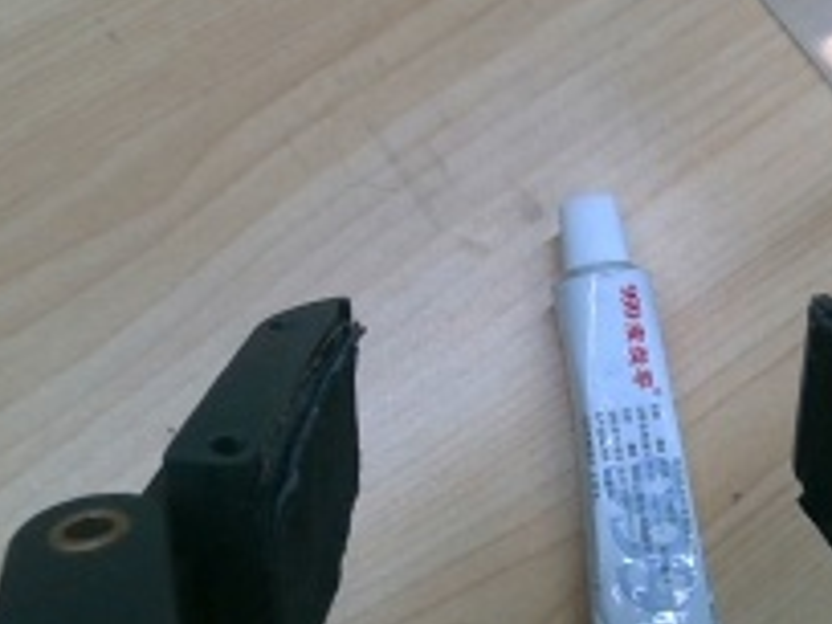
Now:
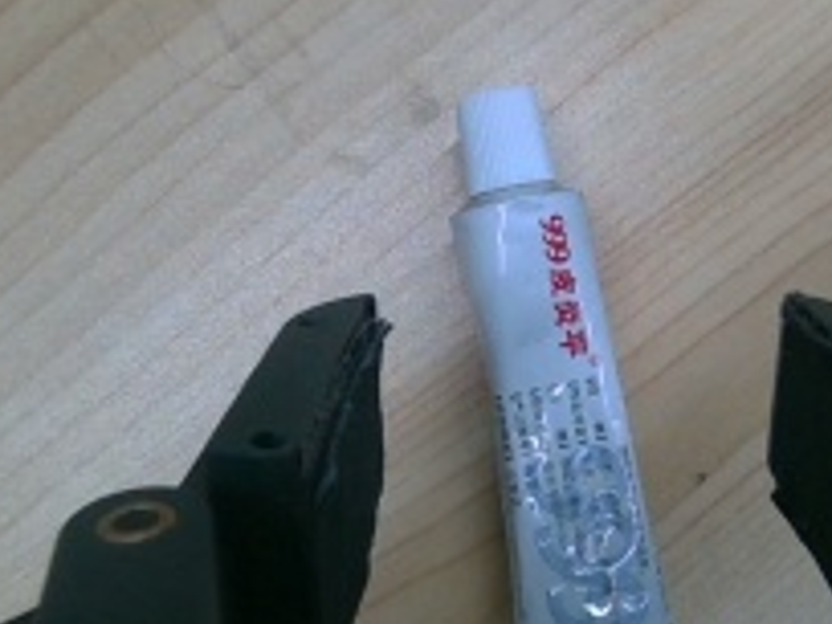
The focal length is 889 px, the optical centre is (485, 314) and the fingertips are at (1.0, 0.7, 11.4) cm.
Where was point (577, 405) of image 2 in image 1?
[644, 425]
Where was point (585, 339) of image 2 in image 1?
[651, 376]
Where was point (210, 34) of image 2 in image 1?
[376, 152]
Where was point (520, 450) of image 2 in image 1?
[600, 456]
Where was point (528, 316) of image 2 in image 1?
[609, 356]
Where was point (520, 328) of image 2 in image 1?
[602, 365]
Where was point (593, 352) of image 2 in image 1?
[657, 386]
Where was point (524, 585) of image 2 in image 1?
[599, 563]
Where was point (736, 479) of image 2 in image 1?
[765, 498]
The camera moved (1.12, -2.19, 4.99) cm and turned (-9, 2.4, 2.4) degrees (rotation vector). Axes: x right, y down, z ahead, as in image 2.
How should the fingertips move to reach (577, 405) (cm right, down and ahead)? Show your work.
Match in image 1: (644, 425)
Lens distortion: small
With the camera's turn undone = (644, 425) rotated by (9, -2.4, -2.4) degrees = (606, 279)
Parallax in y = 279 - 405 = -126 px
Pixels from centre = 279 - 314 = -35 px
Depth = (focal length × move down - pixels from centre × move ahead) / parallax = (889 × (-2.19) - (-35) × 4.99) / (-126) = (-1946.91 - (-174.65)) / (-126) = -1772.26 / (-126) = 14.1 cm
Right of the camera = (x - centre x) × depth / focal length = (577 - 485) × 14.1 / 889 = 1.5 cm
Down from the camera = (y - centre y) × depth / focal length = (405 - 314) × 14.1 / 889 = 1.4 cm
From the fingertips = (right, down, depth) - fingertips = (1.5, 1.4, 14.1) - (1.0, 0.7, 11.4) = (0.5, 0.7, 2.7) cm
Between the fingers? no
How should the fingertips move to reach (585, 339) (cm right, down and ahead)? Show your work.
Match in image 1: (651, 376)
Lens distortion: small
With the camera's turn undone = (651, 376) rotated by (9, -2.4, -2.4) degrees = (612, 230)
Parallax in y = 230 - 339 = -109 px
Pixels from centre = 230 - 314 = -84 px
Depth = (focal length × move down - pixels from centre × move ahead) / parallax = (889 × (-2.19) - (-84) × 4.99) / (-109) = (-1946.91 - (-419.16)) / (-109) = -1527.75 / (-109) = 14.0 cm
Right of the camera = (x - centre x) × depth / focal length = (585 - 485) × 14.0 / 889 = 1.6 cm
Down from the camera = (y - centre y) × depth / focal length = (339 - 314) × 14.0 / 889 = 0.4 cm
From the fingertips = (right, down, depth) - fingertips = (1.6, 0.4, 14.0) - (1.0, 0.7, 11.4) = (0.6, -0.3, 2.6) cm
Between the fingers? no
